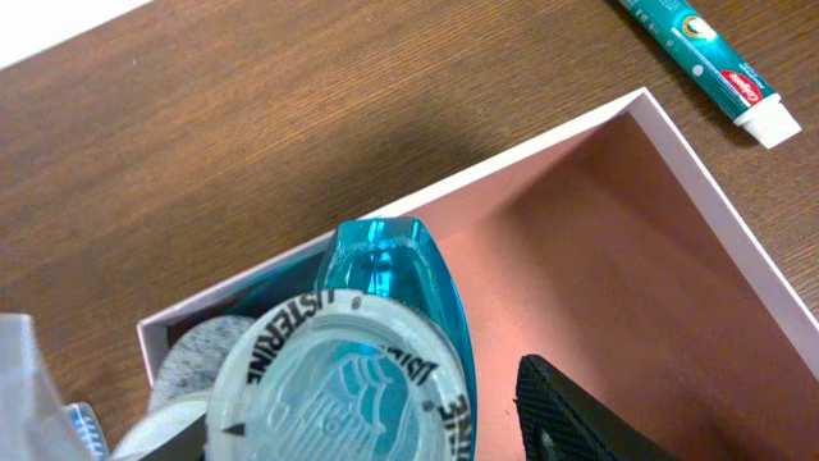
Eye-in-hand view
Which way and how far, horizontally and vertically, to line the fingers up with the toothpaste tube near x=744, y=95?
1. left 18 cm; up 4 cm 2. right 18 cm; up 4 cm 3. left 18 cm; down 4 cm 4. right 18 cm; down 4 cm
Answer: 2.
Does the TCP fall short of the toothpaste tube after 8.3 cm along its heading?
1. No 2. Yes
Answer: 2.
